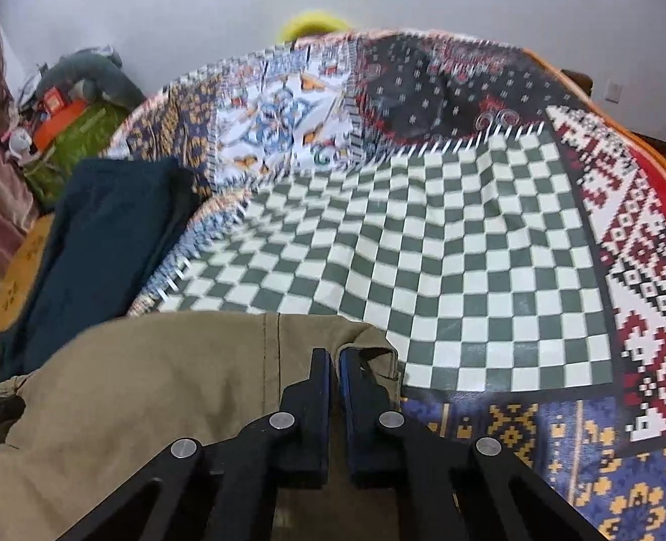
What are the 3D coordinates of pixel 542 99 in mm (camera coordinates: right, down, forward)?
(189, -157, 203)

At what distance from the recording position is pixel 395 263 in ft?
0.65

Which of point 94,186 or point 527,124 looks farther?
point 94,186

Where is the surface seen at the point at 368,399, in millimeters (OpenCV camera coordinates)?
(11, 38, 88)

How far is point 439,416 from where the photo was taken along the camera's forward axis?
142mm

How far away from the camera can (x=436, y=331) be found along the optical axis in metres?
0.17

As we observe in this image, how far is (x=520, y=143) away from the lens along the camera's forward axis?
20.1 centimetres

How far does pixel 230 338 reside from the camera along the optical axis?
13.8 cm

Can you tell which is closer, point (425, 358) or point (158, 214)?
point (425, 358)

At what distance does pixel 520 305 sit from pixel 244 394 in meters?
0.15

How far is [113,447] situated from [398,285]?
0.599 ft

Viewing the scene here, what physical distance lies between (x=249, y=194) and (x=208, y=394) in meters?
0.20

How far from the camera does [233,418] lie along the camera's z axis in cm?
11.5

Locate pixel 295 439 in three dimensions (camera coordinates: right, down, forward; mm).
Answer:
(-10, 44, 72)

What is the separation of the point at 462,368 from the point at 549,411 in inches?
2.18

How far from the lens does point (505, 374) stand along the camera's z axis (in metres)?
0.14

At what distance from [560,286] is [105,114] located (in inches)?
66.25

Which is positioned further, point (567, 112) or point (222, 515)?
point (567, 112)

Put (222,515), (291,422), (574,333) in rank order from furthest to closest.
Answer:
(574,333), (291,422), (222,515)

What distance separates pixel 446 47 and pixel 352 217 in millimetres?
262

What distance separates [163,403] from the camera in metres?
0.11

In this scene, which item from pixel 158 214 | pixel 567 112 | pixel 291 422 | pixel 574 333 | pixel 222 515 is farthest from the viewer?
pixel 158 214

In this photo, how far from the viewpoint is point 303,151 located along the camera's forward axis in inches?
11.98
